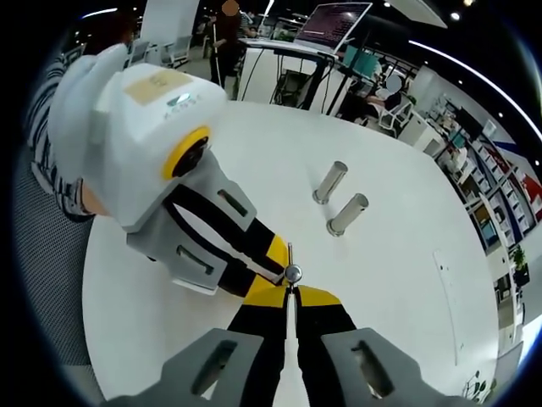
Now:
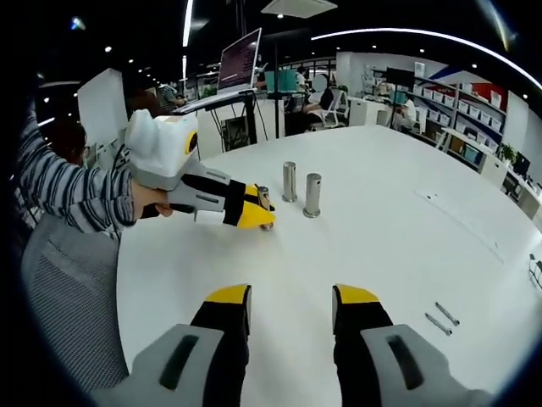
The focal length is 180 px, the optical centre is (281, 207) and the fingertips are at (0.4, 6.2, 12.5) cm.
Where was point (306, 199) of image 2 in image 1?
[339, 214]
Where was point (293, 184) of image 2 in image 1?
[333, 187]
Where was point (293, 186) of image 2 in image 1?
[331, 190]
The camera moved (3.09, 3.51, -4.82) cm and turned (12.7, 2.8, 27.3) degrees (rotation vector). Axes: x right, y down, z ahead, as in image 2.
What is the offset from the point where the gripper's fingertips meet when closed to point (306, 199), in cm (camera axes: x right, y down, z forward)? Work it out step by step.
Match in image 1: (339, 214)
Lens distortion: small
With the camera's turn undone = (339, 214) rotated by (-12.7, -2.8, -27.3) degrees = (337, 227)
Parallax in x = 337 - 306 = 31 px
Pixels from centre = 337 - 281 = 56 px
Depth = (focal length * move right - pixels from centre * move ahead) / parallax = (180 * 3.09 - 56 * (-4.82)) / 31 = (556.2 - (-269.92)) / 31 = 826.12 / 31 = 26.6 cm
Right of the camera = (x - centre x) * depth / focal length = (306 - 281) * 26.6 / 180 = 3.7 cm
Down from the camera = (y - centre y) * depth / focal length = (199 - 207) * 26.6 / 180 = -1.2 cm
Offset = (right, down, depth) - fingertips = (3.7, -1.2, 26.6) - (0.4, 6.2, 12.5) = (3.3, -7.4, 14.1) cm
Would closing now pinch that exact spot? no
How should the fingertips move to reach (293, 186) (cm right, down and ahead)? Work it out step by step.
Match in image 1: (331, 190)
Lens distortion: small
With the camera's turn undone = (331, 190) rotated by (-12.7, -2.8, -27.3) degrees = (318, 210)
Parallax in x = 318 - 293 = 25 px
Pixels from centre = 318 - 281 = 37 px
Depth = (focal length * move right - pixels from centre * move ahead) / parallax = (180 * 3.09 - 37 * (-4.82)) / 25 = (556.2 - (-178.34)) / 25 = 734.54 / 25 = 29.4 cm
Right of the camera = (x - centre x) * depth / focal length = (293 - 281) * 29.4 / 180 = 2.0 cm
Down from the camera = (y - centre y) * depth / focal length = (186 - 207) * 29.4 / 180 = -3.4 cm
Offset = (right, down, depth) - fingertips = (2.0, -3.4, 29.4) - (0.4, 6.2, 12.5) = (1.6, -9.6, 16.9) cm
Would closing now pinch that exact spot? no
